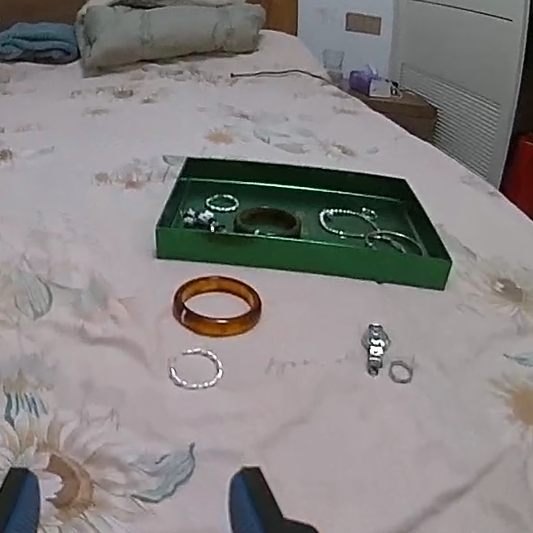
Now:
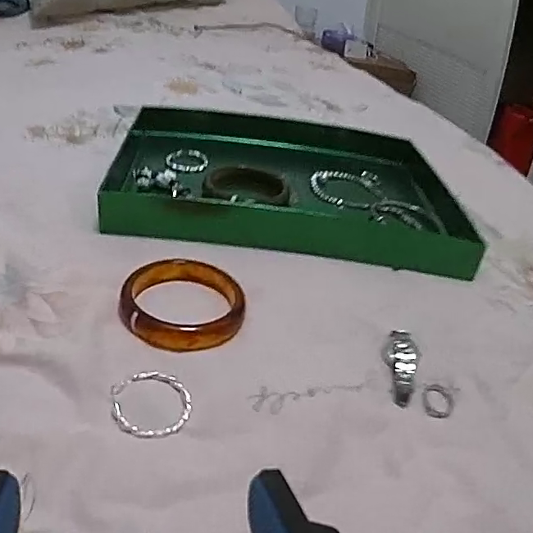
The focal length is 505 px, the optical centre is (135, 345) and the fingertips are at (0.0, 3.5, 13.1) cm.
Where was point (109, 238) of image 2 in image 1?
[164, 261]
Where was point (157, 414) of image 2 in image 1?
[199, 375]
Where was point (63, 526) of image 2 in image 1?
[138, 437]
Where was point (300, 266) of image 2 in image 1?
[305, 281]
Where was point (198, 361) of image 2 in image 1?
[228, 342]
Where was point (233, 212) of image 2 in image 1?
[256, 243]
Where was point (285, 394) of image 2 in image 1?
[287, 363]
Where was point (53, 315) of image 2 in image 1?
[126, 312]
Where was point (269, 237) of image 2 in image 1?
[283, 260]
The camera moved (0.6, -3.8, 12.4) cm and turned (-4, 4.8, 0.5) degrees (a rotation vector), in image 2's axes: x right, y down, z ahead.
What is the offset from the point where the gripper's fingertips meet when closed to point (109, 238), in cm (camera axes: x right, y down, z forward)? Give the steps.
In image 1: (164, 261)
Lens distortion: too large to triangulate
Estimated depth ~ 35.8 cm
Right of the camera = (x - centre x) * depth / focal length = (109 - 135) * 35.8 / 505 = -1.8 cm
Down from the camera = (y - centre y) * depth / focal length = (238 - 345) * 35.8 / 505 = -7.6 cm
Offset = (right, down, depth) - fingertips = (-1.8, -7.6, 35.8) - (0.0, 3.5, 13.1) = (-1.8, -11.1, 22.7) cm
Would closing now pinch that exact spot? no
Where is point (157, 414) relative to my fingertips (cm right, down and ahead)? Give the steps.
In image 1: (199, 375)
Lens distortion: small
Without the rotation = (199, 375) rotated by (4, -4.8, -0.5) degrees = (156, 339)
Shift in y = 339 - 414 = -75 px
Pixels from centre = 339 - 345 = -6 px
Depth = (focal length * move down - pixels from centre * move ahead) / shift = (505 * (-3.8) - (-6) * 12.4) / (-75) = (-1919 - (-74.4)) / (-75) = -1844.6 / (-75) = 24.6 cm
Right of the camera = (x - centre x) * depth / focal length = (157 - 135) * 24.6 / 505 = 1.1 cm
Down from the camera = (y - centre y) * depth / focal length = (414 - 345) * 24.6 / 505 = 3.4 cm
Offset = (right, down, depth) - fingertips = (1.1, 3.4, 24.6) - (0.0, 3.5, 13.1) = (1.1, -0.1, 11.5) cm
Would closing now pinch that exact spot? no
